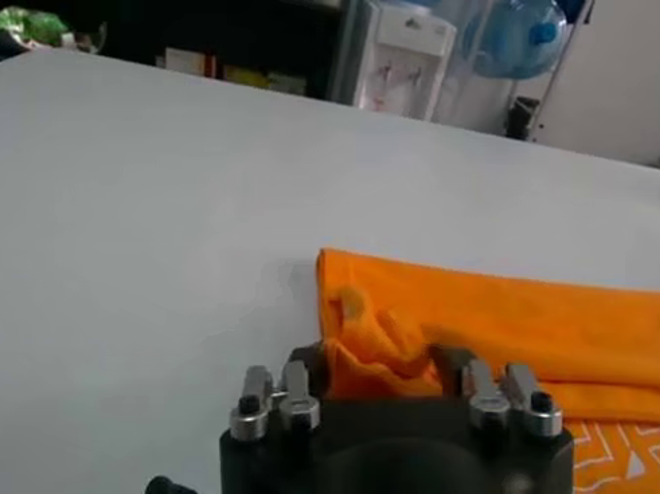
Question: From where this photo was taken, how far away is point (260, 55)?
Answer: 69.7 inches

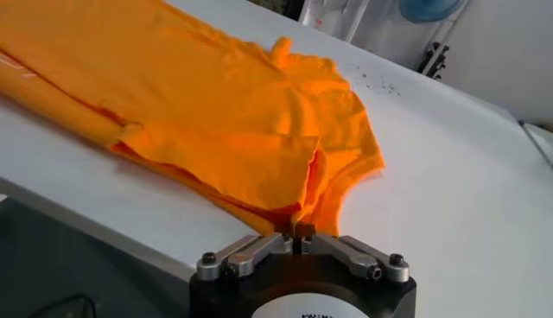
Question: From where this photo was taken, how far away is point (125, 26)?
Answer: 14.8 inches

